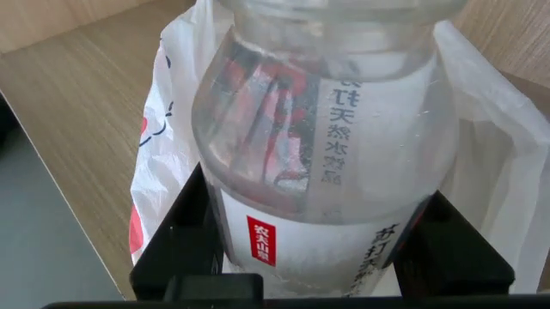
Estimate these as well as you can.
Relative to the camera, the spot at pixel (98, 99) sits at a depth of 34.2 cm.
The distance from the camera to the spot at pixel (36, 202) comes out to 95.1 cm.
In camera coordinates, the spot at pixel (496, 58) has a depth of 32.0 cm.
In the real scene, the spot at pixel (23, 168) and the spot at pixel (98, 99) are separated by 102.1 cm, point to point.
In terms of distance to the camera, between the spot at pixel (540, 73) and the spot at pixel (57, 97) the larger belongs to the spot at pixel (57, 97).
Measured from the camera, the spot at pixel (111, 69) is 38.4 cm away.
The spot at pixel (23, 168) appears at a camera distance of 104.7 cm.
